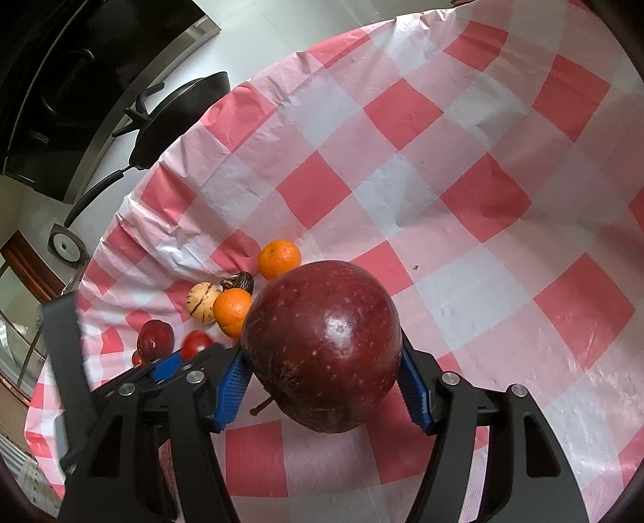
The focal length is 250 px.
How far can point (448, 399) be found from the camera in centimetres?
6.3

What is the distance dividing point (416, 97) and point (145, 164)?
0.514 metres

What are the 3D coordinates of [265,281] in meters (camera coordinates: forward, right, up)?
(0.254, -0.061, -0.015)

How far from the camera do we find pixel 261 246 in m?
0.257

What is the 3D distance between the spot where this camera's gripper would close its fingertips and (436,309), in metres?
0.067

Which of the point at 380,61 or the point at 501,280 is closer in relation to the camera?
the point at 501,280

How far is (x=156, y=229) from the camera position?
223 millimetres

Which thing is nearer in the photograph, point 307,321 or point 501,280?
point 307,321

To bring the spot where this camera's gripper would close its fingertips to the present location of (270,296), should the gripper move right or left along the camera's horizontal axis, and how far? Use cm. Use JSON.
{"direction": "left", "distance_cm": 1.9}

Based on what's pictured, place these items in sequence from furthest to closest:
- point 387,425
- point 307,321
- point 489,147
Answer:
point 489,147 → point 387,425 → point 307,321

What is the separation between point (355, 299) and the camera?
0.079 metres

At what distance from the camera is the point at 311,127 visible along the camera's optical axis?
0.192m

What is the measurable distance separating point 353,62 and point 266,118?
0.303 feet

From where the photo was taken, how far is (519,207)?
0.131 metres

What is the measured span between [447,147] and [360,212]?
9.4 cm

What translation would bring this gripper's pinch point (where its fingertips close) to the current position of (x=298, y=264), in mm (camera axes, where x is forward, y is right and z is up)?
(97, -24, 38)

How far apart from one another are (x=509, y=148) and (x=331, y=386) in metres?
0.184

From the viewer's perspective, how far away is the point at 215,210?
0.746 ft

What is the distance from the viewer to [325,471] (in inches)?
3.91

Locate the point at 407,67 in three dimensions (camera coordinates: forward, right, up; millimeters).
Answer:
(159, 75, 178)

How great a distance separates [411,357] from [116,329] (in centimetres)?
46.1

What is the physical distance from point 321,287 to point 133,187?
102.5 cm

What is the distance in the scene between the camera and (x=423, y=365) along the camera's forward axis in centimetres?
8.1

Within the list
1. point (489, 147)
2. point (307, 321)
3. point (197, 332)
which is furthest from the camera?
point (197, 332)

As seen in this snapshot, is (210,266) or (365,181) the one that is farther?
(210,266)

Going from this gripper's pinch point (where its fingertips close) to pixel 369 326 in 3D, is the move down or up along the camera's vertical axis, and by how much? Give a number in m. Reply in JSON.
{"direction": "up", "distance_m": 0.018}

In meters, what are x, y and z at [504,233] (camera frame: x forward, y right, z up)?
(0.136, 0.124, 0.023)
